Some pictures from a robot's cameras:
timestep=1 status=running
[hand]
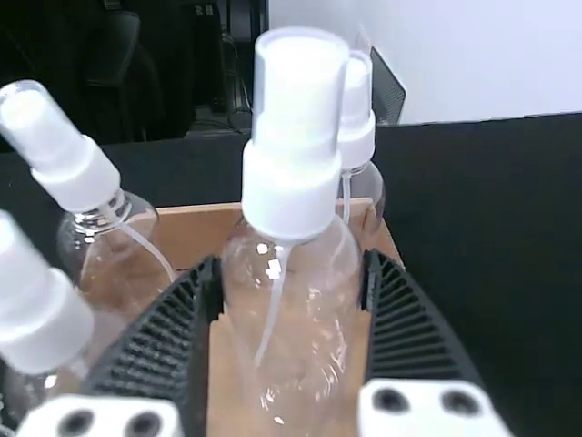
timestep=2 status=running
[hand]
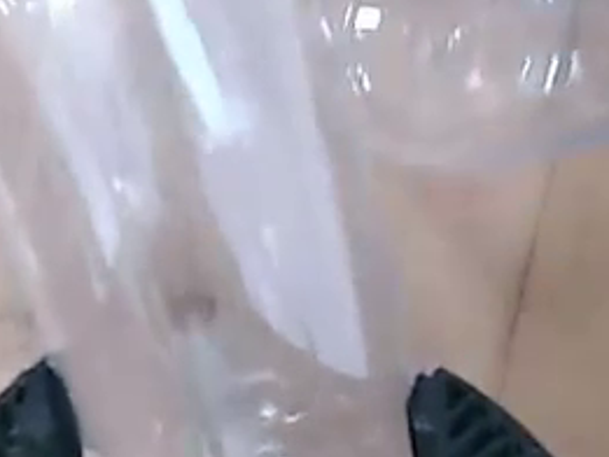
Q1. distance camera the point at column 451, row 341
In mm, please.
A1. 161 mm

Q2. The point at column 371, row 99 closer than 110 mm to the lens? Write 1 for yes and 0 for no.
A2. 0

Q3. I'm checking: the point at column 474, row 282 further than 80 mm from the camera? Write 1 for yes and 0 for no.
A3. 1

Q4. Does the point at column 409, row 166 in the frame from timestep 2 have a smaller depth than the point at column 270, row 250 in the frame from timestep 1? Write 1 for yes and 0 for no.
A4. 0

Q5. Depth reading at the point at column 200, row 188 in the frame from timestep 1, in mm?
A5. 314 mm

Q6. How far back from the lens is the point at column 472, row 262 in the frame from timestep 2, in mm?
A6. 162 mm

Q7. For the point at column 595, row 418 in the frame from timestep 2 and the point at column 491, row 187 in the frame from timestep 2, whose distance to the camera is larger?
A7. The point at column 491, row 187 in the frame from timestep 2

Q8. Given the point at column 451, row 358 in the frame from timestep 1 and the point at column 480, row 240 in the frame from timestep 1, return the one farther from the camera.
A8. The point at column 480, row 240 in the frame from timestep 1

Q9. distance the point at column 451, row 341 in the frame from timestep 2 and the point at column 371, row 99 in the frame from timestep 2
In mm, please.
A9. 38 mm

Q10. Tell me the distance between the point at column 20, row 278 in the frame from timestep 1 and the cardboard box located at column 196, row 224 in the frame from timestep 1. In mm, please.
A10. 129 mm

